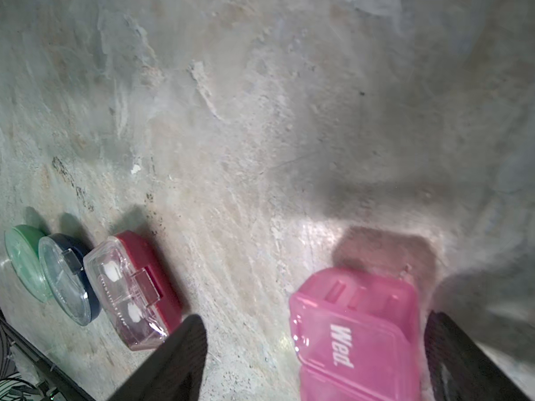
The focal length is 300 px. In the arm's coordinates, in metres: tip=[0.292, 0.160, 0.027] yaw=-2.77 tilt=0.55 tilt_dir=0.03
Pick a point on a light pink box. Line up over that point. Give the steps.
Light pink box: pixel (354, 339)
Spot straight below the gripper: (313, 323)
Error right in the image ≈ 0.015 m
Error up in the image ≈ 0.002 m
Image right, in the arm's axes = (cos(yaw), sin(yaw)) = (cos(-2.77), sin(-2.77)) = (-0.932, -0.363)
Image up, in the arm's axes = (-sin(yaw), cos(yaw)) = (0.363, -0.932)
Move = error right × image right + error up × image up = 0.015 × (-0.932, -0.363) + 0.002 × (0.363, -0.932) = (-0.013, -0.007) m
Target = tip + move = (0.292, 0.160) + (-0.013, -0.007) = (0.279, 0.153) m
Length of the move = √((-0.013)² + (-0.007)²) = 0.015 m
Lined up before the move (within 0.02 m)? 0.015 < 0.02, so yes
